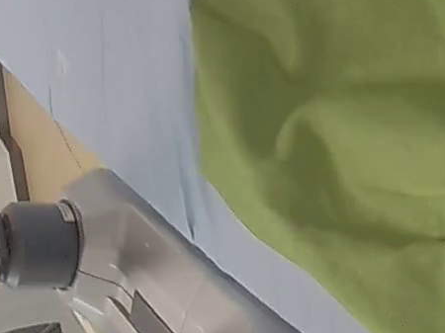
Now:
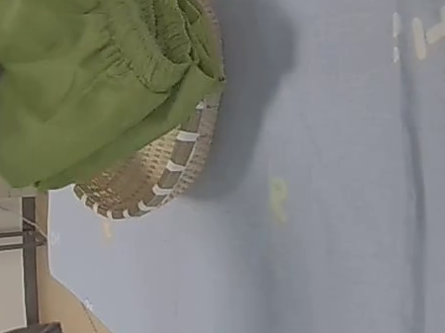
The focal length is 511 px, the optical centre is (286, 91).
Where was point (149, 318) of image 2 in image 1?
[33, 47]
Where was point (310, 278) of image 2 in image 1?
out of view
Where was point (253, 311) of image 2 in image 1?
[90, 2]
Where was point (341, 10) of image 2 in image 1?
out of view
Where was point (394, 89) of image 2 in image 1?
out of view
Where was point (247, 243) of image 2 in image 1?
out of view
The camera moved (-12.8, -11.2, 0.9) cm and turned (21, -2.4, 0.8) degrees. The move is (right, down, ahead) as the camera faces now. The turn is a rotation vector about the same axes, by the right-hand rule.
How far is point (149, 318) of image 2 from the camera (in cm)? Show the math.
Same point in image 1: (33, 47)
Lens distortion: too large to triangulate
Depth ≈ 60.9 cm
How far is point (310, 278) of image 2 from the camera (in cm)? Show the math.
Same point in image 1: out of view, so can't triangulate
Depth ≈ 38.6 cm
